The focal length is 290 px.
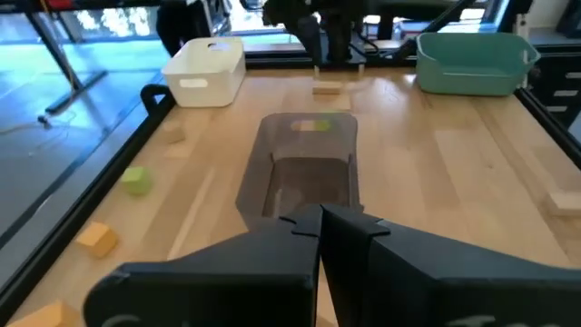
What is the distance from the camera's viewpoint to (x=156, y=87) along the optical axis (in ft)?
2.111

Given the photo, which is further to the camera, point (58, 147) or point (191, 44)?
point (58, 147)

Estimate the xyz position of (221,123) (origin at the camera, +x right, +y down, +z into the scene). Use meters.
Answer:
(-0.142, -0.084, 0.588)

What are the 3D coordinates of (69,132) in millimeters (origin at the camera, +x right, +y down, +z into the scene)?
(-1736, -264, 2258)

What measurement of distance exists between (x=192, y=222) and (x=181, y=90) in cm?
32.1

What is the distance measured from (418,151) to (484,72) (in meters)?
0.330

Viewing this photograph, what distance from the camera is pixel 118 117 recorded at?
2376mm

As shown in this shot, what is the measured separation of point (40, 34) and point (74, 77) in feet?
1.622

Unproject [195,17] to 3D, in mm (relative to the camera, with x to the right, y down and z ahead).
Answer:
(-615, -937, 1844)

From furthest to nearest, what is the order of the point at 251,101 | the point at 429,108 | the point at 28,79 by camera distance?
the point at 28,79
the point at 251,101
the point at 429,108

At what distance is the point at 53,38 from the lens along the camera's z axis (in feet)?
7.979

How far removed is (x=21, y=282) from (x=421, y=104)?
681 mm

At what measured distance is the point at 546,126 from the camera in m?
0.516

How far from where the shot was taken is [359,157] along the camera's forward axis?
0.485 metres

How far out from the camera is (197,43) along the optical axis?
2.345ft

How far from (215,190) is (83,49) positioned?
4295mm

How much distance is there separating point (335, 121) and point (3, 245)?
75.22 inches

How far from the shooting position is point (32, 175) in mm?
1886

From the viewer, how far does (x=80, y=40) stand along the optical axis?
139.26 inches

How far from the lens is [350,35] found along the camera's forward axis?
689 millimetres

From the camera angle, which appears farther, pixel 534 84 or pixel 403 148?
pixel 534 84

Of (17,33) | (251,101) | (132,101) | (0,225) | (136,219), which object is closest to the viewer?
(136,219)

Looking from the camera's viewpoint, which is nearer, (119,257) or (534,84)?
(119,257)
